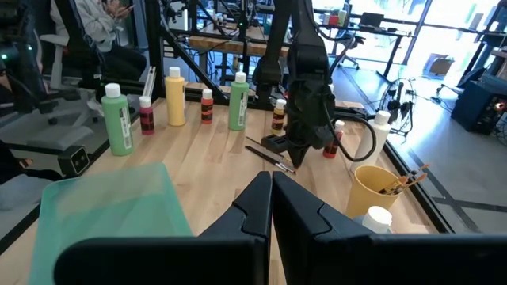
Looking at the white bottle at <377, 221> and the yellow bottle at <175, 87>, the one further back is the yellow bottle.
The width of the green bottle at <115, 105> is 5 centimeters.
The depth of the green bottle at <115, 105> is 53 centimeters.
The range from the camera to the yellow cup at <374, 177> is 48 centimeters.
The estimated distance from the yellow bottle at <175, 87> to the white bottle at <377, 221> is 55 centimeters.
